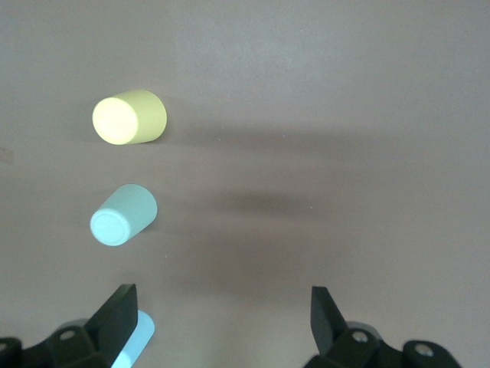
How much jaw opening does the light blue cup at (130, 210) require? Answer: Approx. 6.6 cm.
